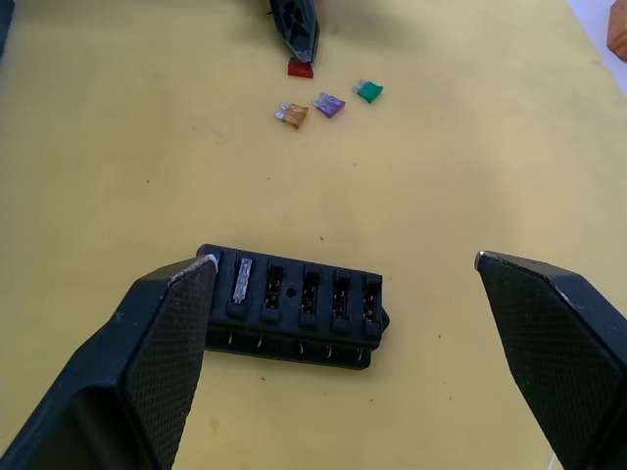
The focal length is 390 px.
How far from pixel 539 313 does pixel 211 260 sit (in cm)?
7.8

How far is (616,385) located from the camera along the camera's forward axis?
2.25 inches

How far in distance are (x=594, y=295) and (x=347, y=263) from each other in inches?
6.03

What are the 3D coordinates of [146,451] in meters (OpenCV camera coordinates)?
(-0.028, 0.036, 0.062)

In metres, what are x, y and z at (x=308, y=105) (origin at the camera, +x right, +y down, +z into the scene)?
(-0.004, -0.088, 0.263)

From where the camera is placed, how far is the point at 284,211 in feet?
0.742

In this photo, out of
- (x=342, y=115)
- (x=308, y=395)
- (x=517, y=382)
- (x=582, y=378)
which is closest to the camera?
(x=582, y=378)

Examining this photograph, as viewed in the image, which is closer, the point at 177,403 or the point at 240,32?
the point at 177,403

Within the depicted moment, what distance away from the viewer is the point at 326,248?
222 mm

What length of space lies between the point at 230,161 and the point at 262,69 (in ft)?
0.270

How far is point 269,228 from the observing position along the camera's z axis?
0.219 meters

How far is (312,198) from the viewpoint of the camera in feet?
0.770

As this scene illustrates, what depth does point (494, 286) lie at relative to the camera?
3.78 inches

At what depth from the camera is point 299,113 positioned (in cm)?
25.5

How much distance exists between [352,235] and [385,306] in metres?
0.047

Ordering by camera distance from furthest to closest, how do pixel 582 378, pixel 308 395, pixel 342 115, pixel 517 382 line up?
pixel 342 115
pixel 308 395
pixel 517 382
pixel 582 378

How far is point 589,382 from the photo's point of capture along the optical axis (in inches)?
2.47

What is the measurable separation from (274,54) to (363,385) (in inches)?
9.10

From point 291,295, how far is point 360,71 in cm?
19.3

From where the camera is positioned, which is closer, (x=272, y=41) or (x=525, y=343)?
(x=525, y=343)

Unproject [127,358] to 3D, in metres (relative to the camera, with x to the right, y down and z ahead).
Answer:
(-0.029, 0.020, 0.058)

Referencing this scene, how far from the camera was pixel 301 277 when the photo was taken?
185 mm
